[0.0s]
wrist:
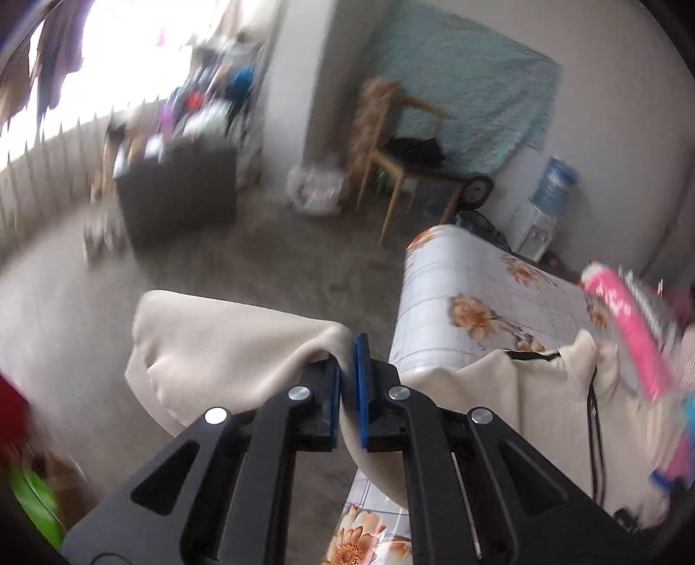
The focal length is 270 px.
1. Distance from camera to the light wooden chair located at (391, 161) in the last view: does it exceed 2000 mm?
No
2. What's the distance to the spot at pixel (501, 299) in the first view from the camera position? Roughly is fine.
Around 394 mm
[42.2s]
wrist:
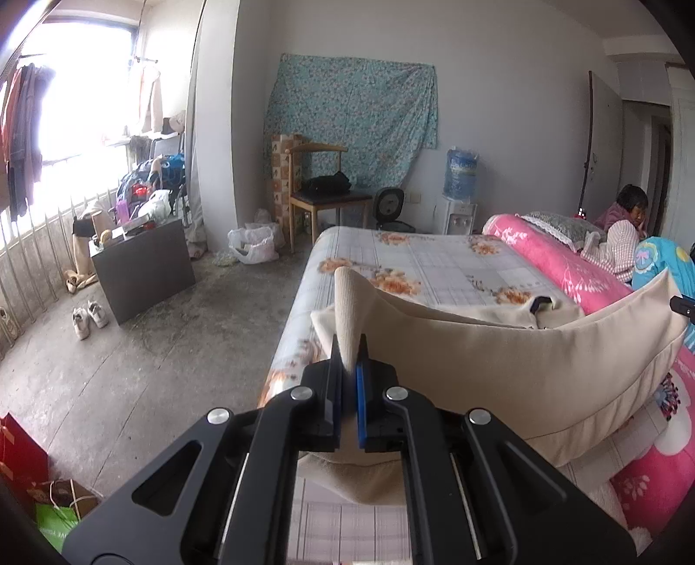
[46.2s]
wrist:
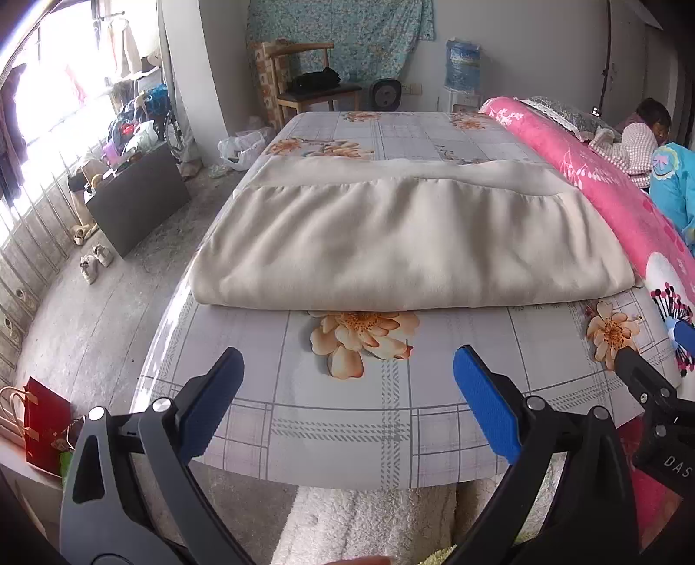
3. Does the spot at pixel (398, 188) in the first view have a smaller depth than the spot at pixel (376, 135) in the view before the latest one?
Yes
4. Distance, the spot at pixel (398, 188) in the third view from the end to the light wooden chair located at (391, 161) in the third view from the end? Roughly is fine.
Around 142 mm
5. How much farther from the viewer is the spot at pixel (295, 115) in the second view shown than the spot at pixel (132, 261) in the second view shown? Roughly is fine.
Around 816 mm
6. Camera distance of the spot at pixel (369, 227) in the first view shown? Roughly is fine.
Around 1435 mm
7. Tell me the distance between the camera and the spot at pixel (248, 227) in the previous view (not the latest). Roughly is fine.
Around 1705 mm
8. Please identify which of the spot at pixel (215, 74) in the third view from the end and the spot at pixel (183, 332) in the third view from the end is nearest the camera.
The spot at pixel (183, 332) in the third view from the end
